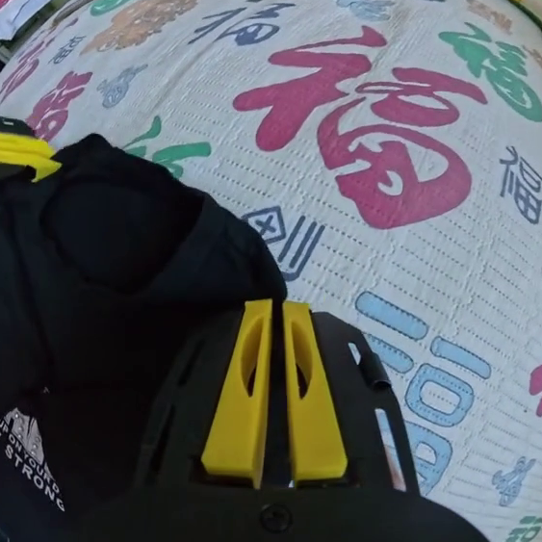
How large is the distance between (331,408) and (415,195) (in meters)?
0.164

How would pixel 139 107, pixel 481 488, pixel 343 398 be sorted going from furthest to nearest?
pixel 139 107, pixel 481 488, pixel 343 398

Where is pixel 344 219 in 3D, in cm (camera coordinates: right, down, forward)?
(4.8, -3.4, 17.4)

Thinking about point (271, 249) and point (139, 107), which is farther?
point (139, 107)

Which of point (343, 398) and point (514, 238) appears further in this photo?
point (514, 238)

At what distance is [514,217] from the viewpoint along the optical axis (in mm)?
163

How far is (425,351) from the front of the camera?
0.155 meters

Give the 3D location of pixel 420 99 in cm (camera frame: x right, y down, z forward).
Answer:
(12.3, -15.1, 18.6)

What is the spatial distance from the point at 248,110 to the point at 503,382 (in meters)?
0.288

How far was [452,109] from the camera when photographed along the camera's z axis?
183 millimetres

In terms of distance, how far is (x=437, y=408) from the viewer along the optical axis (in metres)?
0.148

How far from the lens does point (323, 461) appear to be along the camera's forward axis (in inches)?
2.09

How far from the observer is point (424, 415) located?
148 mm

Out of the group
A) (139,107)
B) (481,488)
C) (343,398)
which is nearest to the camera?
(343,398)

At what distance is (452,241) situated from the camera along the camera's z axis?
16.5cm

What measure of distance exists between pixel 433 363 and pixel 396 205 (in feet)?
0.362

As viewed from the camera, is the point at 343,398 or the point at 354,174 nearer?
the point at 343,398

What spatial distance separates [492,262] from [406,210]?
7.8cm

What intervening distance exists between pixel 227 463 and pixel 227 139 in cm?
20.3

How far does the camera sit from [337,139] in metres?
0.184

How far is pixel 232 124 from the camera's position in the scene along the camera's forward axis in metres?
0.195

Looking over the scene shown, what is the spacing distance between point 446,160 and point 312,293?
14.9 cm

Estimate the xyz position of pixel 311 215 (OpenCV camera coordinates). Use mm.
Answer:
(26, -37, 176)
